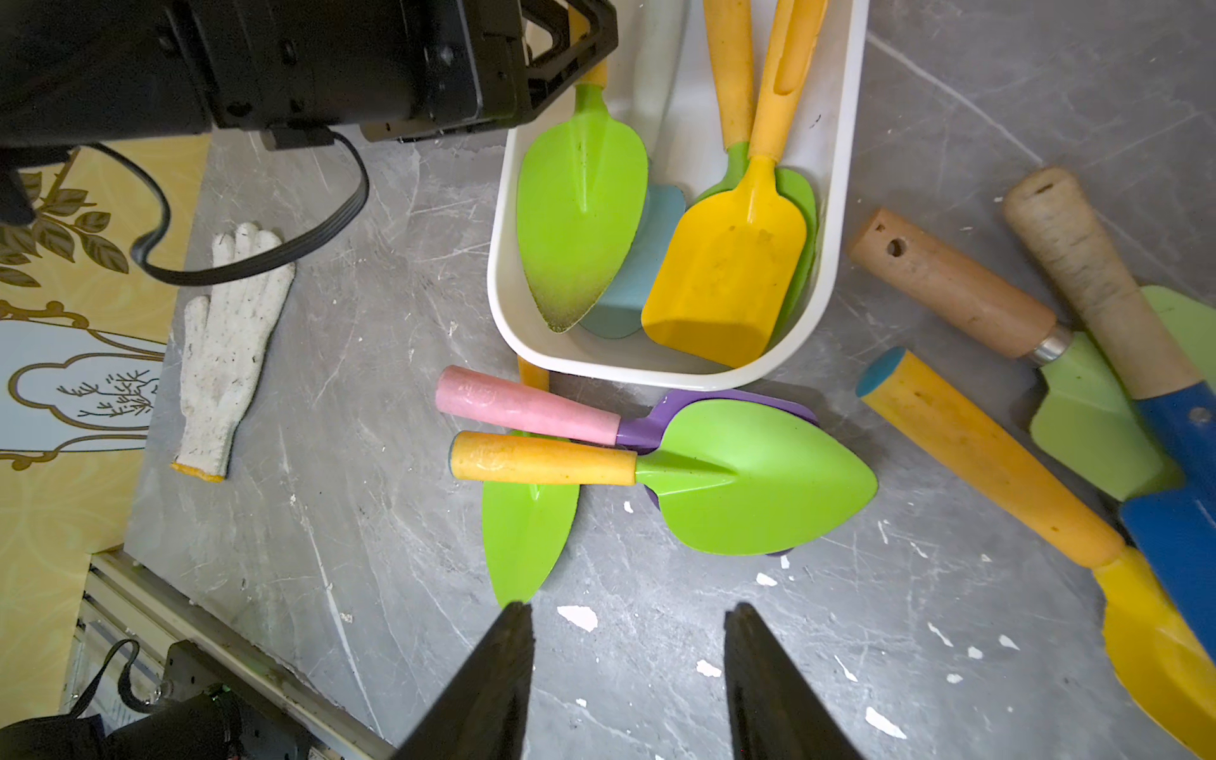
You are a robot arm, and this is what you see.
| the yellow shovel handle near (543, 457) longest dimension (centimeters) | 9.9 |
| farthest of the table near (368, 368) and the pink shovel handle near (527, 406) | table |
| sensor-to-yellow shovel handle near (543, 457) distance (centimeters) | 23.0 |
